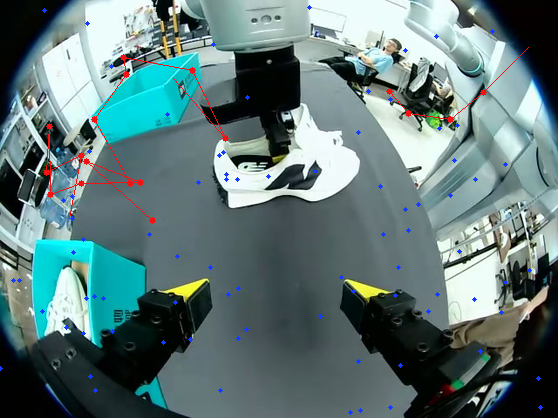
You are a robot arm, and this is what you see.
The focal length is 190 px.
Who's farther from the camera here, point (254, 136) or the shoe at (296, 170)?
point (254, 136)
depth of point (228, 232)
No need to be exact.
roughly 31 centimeters
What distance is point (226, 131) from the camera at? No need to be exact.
roughly 43 centimeters
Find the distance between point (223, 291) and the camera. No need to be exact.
roughly 27 centimeters
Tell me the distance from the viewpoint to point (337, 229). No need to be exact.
roughly 33 centimeters
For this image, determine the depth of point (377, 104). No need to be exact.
roughly 216 centimeters
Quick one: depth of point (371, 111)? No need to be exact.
roughly 200 centimeters
